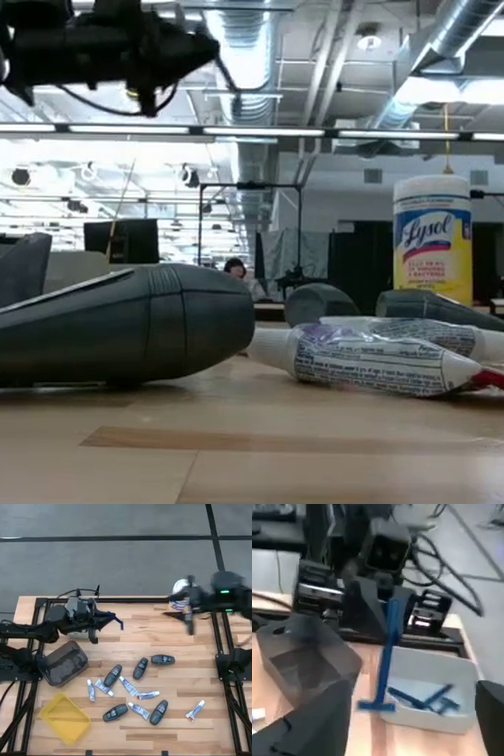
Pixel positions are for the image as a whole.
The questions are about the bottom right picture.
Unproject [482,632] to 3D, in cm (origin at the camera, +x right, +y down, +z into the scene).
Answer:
(83.4, 2.0, 248.3)

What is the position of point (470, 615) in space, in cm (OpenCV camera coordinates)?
(78.5, -11.8, 266.0)

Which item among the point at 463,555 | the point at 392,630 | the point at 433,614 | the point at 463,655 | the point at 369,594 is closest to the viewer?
the point at 392,630

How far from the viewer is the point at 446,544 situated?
153.58 inches

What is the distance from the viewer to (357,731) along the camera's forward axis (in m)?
0.565

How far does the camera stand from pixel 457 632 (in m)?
0.831

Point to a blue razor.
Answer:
[386, 657]

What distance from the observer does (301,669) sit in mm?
660

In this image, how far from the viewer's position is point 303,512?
108.8 centimetres

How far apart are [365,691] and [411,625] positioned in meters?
0.294

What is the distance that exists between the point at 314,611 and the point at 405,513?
0.951 m

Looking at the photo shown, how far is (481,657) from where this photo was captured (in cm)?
221.4

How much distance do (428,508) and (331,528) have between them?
4821 mm

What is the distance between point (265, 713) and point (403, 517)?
0.866m

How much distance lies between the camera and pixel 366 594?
0.319 metres

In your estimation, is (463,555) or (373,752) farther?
(463,555)

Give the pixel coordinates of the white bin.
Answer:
[437,708]

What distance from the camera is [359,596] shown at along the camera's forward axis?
0.323 m

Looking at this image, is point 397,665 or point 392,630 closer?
point 392,630
